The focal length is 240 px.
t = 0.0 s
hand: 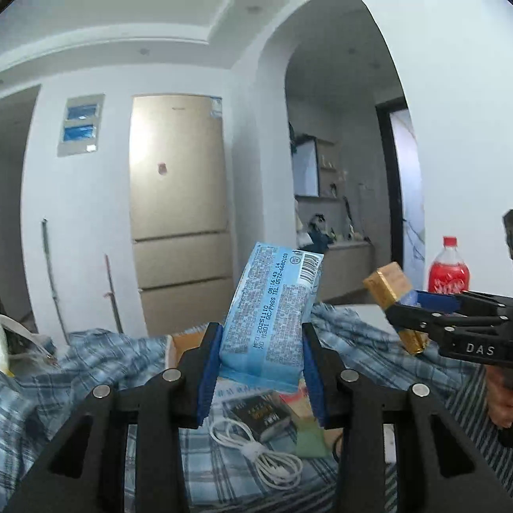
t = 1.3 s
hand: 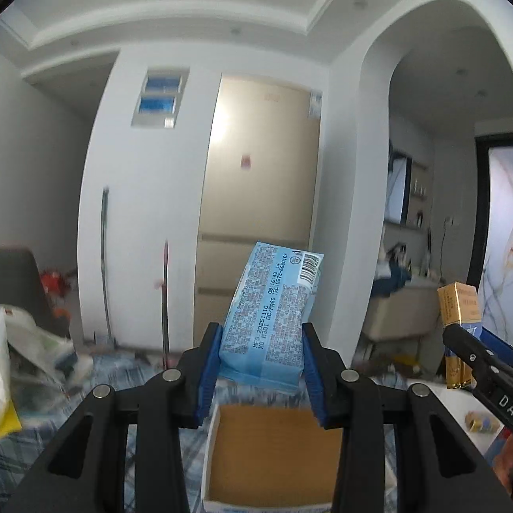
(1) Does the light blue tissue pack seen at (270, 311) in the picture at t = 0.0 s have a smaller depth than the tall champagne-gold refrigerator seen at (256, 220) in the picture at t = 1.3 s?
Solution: yep
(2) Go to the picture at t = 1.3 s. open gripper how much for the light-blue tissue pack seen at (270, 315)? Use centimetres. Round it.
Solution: 3 cm
